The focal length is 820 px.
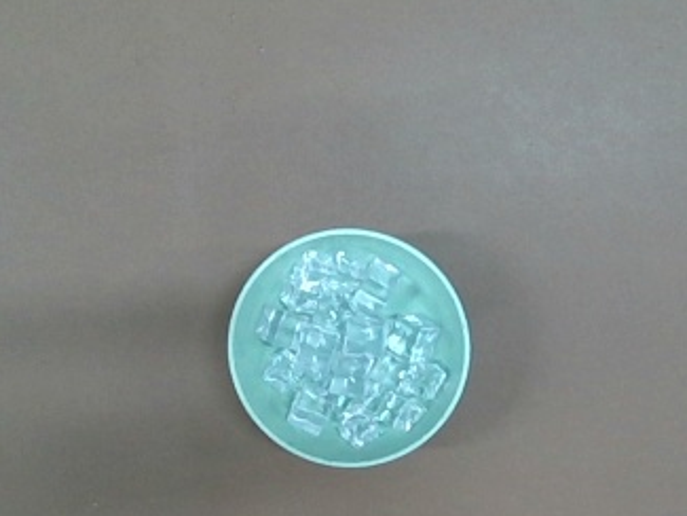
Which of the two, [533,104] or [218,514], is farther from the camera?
[218,514]

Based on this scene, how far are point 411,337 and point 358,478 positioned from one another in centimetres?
10.3

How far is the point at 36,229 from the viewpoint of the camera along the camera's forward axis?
1.694 feet

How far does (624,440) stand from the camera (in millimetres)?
494

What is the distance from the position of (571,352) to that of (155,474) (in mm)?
275

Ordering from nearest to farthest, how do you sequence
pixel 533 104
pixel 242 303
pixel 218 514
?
pixel 242 303
pixel 533 104
pixel 218 514

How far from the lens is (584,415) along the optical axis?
1.624 feet

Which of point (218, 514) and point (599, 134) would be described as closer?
point (599, 134)

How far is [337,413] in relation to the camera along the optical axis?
479 mm

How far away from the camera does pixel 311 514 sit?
0.514m

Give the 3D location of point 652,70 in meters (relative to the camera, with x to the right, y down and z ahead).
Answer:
(0.180, -0.109, 0.479)

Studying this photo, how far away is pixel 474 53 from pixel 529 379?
19.7 centimetres

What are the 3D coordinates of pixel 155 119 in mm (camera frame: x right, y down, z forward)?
(-110, -80, 506)

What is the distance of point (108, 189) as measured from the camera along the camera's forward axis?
0.511 m

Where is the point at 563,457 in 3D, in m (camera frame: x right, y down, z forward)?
(0.139, 0.126, 0.498)

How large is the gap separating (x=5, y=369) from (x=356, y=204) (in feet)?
0.799

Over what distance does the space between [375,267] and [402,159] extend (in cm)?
6.8

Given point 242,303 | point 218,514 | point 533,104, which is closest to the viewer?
point 242,303

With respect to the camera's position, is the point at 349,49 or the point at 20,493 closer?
the point at 349,49

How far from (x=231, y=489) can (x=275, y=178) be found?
0.198 m

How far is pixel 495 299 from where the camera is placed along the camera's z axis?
1.624 feet

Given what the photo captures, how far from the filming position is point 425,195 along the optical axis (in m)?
0.495

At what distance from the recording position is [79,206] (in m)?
0.513
